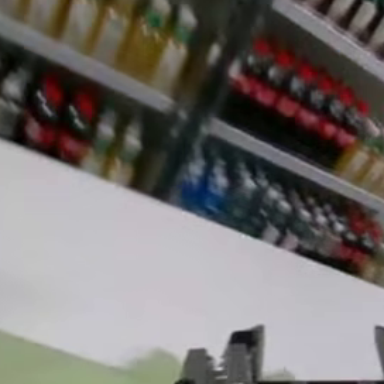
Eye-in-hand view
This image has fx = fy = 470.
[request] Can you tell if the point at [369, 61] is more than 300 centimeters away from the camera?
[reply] No
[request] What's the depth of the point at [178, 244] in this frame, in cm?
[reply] About 51.3 centimeters
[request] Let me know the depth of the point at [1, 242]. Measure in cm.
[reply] About 41.0 centimeters
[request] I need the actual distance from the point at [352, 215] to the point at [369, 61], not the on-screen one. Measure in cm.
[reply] About 56.0 centimeters
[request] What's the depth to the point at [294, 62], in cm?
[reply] About 128.5 centimeters
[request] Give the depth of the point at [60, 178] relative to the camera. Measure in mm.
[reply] About 518 millimeters
